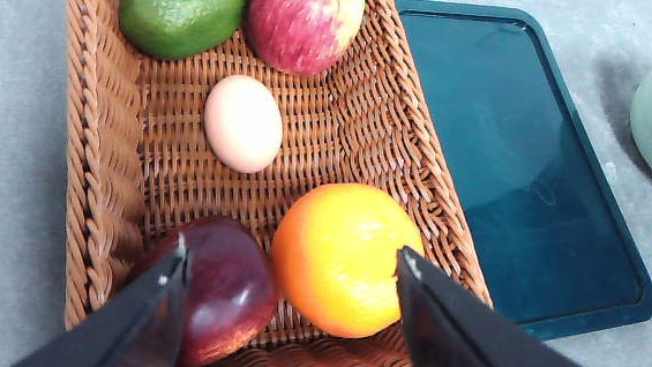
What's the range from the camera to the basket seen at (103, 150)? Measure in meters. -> about 0.244 m
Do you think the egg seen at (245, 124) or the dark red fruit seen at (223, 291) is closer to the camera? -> the dark red fruit
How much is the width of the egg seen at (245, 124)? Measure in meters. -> about 0.044 m
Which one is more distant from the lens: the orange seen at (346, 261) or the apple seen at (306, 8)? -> the apple
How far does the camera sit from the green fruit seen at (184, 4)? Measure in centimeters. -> about 29.4 cm
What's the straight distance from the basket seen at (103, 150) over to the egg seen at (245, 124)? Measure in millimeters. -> about 78 mm
